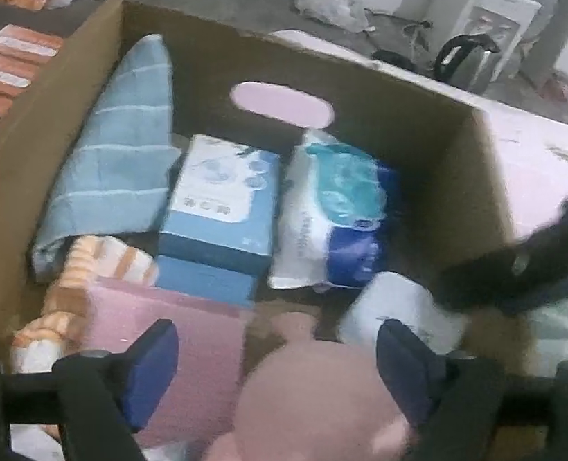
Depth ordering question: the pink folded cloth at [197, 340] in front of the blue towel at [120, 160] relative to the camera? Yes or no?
yes
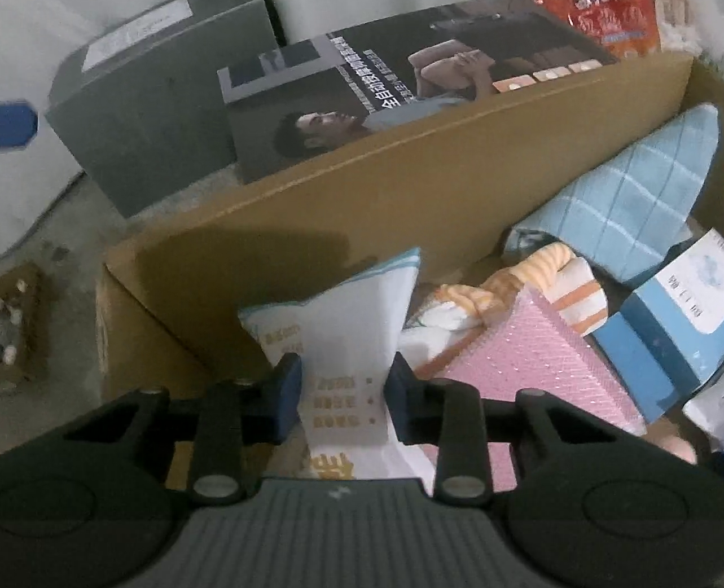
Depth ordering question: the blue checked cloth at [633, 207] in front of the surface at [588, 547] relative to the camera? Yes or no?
no
